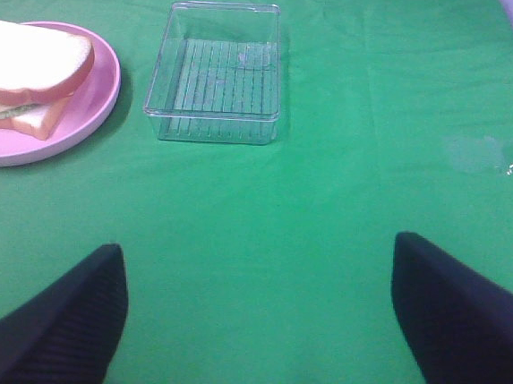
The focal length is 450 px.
### Give me the side offset to the bread slice at pixel (18, 64), measured from the fingertips. Measure in mm. No need to be exact.
226 mm to the left

### What's the approach-axis offset to the bread slice at pixel (18, 64) from the fingertips (mm)? No need to be exact.
355 mm

